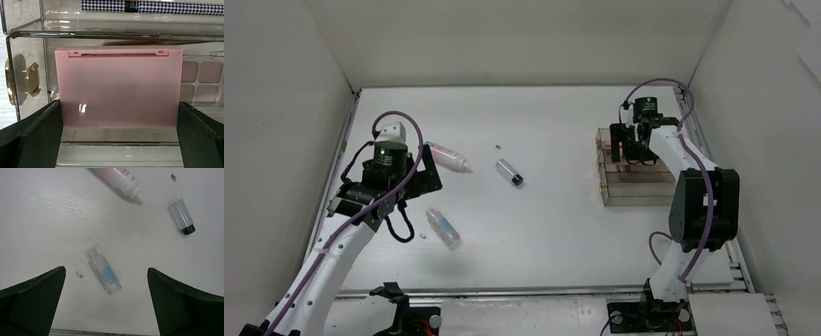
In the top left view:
Question: What's the depth of the pink square located at [119, 81] in this frame?
Answer: 13.4 cm

